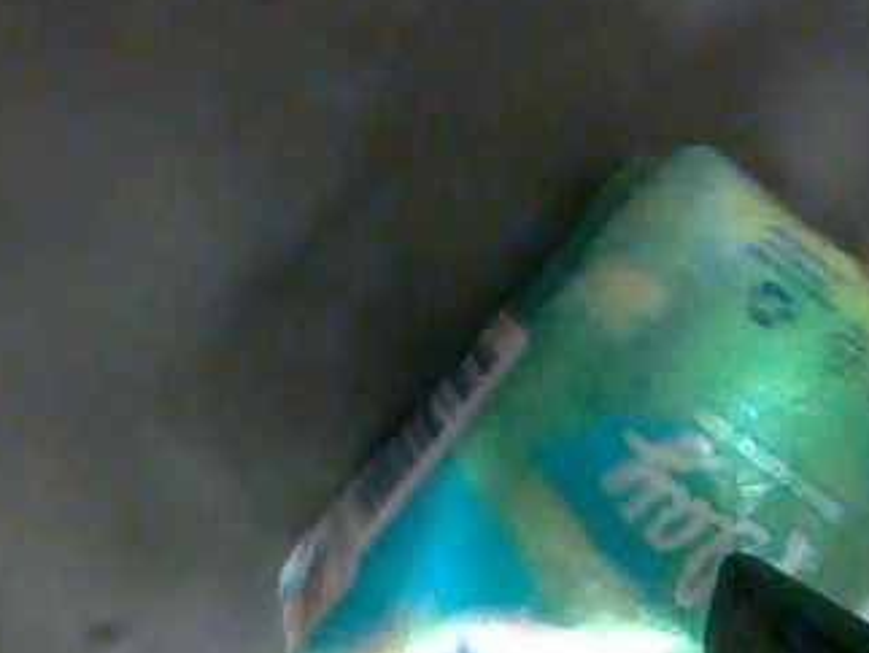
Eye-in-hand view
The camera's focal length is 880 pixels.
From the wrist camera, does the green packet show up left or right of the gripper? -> From what I can see, right.
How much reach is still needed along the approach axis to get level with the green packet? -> 0.7 cm forward.
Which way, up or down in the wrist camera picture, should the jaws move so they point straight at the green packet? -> Up in the wrist-cam view.
